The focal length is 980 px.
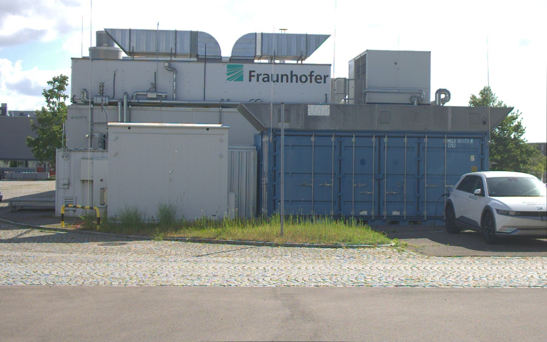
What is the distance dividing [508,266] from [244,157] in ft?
40.1

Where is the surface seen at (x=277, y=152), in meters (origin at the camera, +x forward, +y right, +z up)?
(26.07, 0.17, 0.40)

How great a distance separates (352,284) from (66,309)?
449cm

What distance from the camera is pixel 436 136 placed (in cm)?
2648

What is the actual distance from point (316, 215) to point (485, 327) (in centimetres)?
1639

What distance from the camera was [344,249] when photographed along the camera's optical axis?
20.4 metres

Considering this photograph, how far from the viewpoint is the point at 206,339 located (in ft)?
28.2

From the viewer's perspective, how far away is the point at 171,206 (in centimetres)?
2502

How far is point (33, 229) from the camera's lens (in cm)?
2523

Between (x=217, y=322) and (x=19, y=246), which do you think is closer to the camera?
(x=217, y=322)

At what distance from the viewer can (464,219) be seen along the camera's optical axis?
2435 cm

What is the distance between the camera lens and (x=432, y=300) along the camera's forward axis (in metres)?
12.1

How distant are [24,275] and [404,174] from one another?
46.6ft

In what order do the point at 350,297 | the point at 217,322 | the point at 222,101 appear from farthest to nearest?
1. the point at 222,101
2. the point at 350,297
3. the point at 217,322

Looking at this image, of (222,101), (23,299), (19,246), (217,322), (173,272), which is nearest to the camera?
(217,322)

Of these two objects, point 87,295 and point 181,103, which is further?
point 181,103

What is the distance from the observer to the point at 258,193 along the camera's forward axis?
28379 millimetres

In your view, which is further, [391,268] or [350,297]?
[391,268]

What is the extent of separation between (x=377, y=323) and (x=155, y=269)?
6305 millimetres

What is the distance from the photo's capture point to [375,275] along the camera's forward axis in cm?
1509

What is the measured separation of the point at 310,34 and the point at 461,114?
26.1 feet

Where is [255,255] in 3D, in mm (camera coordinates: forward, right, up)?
(19393, -315, -1743)

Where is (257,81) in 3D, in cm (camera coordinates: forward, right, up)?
(3240, -47, 283)
